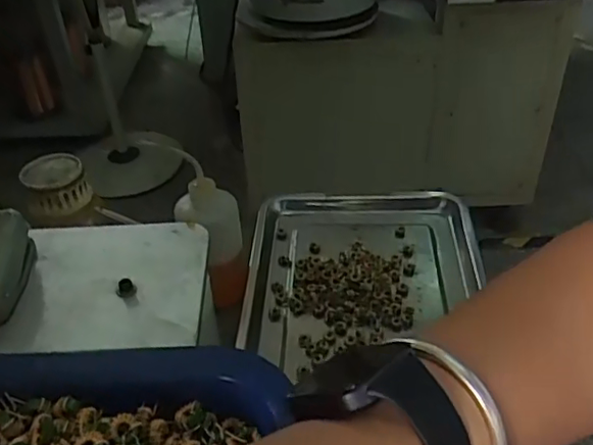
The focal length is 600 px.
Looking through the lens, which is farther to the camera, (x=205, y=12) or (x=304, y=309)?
(x=205, y=12)

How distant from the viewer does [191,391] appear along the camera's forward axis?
296 mm

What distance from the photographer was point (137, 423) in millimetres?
276

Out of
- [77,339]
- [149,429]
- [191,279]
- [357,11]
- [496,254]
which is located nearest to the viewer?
[149,429]

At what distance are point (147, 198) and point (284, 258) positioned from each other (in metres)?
1.297

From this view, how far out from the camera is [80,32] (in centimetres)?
196.1

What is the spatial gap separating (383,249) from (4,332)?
1.717 ft

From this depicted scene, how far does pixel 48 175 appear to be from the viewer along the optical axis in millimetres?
605

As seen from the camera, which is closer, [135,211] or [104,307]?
[104,307]

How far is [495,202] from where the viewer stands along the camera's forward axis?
1.718m

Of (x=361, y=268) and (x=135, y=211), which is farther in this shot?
(x=135, y=211)

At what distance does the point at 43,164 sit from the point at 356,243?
15.75 inches

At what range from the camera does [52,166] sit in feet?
2.018

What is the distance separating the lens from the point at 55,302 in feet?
1.289

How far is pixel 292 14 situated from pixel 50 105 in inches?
49.04

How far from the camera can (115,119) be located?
6.936 feet

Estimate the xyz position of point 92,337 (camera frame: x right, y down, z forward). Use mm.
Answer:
(-122, 68, 360)

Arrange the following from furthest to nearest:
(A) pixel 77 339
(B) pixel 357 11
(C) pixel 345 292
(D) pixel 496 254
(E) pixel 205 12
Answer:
(E) pixel 205 12 → (D) pixel 496 254 → (B) pixel 357 11 → (C) pixel 345 292 → (A) pixel 77 339

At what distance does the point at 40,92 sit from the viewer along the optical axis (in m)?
2.163

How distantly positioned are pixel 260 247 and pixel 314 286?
0.370 ft

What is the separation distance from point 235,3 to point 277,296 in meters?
0.875

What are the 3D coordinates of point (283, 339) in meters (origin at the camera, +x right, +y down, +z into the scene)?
(-0.015, 0.136, 0.705)

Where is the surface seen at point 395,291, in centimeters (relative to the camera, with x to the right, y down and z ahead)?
(12.1, 8.4, 74.1)
